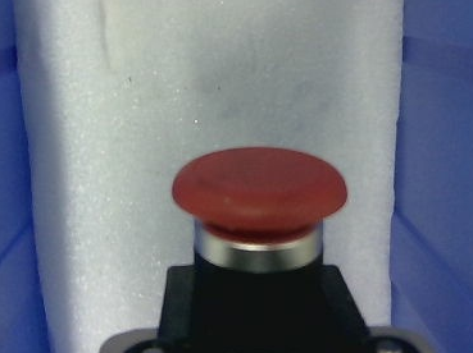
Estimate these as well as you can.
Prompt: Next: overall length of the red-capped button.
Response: 4.1 centimetres end to end.

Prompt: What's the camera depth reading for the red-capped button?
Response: The camera is 13.7 centimetres from the red-capped button.

